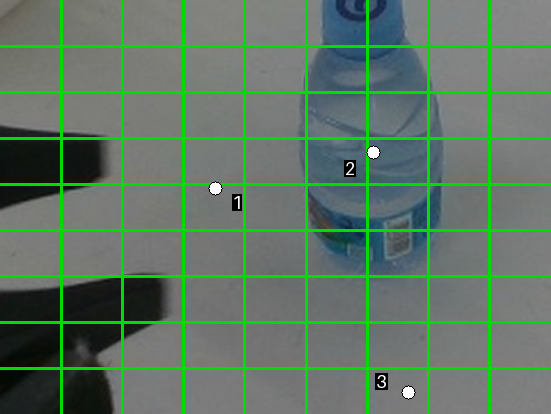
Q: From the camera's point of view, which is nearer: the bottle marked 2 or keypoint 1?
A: bottle marked 2
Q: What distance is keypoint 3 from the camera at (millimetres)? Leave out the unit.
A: 481
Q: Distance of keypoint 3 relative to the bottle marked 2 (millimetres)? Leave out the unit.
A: 125
